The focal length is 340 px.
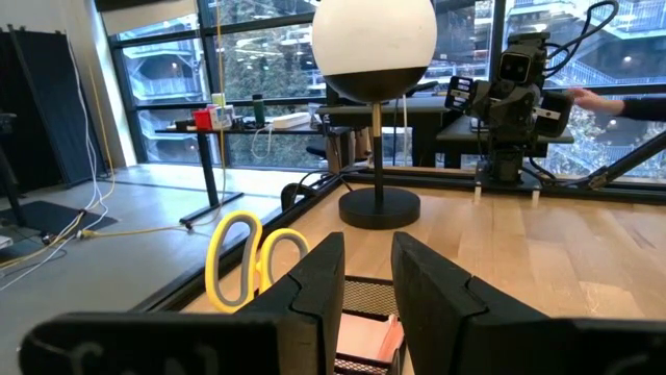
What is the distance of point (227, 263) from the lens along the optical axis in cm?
47.8

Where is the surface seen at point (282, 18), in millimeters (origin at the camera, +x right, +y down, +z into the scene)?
(-549, -1771, 3437)

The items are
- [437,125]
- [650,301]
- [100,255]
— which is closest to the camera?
[650,301]

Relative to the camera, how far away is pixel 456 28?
2.866 m

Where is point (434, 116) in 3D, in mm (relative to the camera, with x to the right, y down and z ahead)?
(298, -227, 1020)

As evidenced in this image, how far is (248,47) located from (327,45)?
3.536m

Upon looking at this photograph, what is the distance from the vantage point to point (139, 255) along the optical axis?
7.600ft

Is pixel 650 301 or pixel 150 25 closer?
pixel 650 301

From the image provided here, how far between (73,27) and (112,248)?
2945 mm

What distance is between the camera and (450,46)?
114.71 inches

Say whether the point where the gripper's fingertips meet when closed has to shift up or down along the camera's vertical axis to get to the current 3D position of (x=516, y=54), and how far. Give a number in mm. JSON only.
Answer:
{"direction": "up", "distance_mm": 241}

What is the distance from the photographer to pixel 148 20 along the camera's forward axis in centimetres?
381.9

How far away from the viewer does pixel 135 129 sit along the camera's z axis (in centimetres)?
446.0

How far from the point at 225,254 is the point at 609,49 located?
3.270m

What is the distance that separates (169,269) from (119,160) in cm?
301.4

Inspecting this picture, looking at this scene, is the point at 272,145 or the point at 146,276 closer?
the point at 146,276

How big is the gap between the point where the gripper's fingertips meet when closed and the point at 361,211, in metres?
0.480

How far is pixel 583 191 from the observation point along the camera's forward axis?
25.32 inches

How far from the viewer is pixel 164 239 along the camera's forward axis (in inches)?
100.00

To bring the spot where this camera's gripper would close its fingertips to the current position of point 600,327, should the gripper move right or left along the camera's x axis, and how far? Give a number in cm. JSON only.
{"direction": "right", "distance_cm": 1.8}

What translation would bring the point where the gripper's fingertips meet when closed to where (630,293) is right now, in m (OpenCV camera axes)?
(0.322, 0.096, 0.267)

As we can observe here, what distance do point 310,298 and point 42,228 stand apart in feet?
11.977

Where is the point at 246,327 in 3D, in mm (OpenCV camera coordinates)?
(-10, 15, 36)

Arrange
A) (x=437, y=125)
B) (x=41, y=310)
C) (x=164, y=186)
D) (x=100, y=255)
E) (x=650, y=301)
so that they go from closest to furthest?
(x=650, y=301) < (x=437, y=125) < (x=41, y=310) < (x=100, y=255) < (x=164, y=186)

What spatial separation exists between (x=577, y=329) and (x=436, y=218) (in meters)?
0.590

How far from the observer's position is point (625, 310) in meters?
0.352

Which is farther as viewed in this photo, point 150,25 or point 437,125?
point 150,25
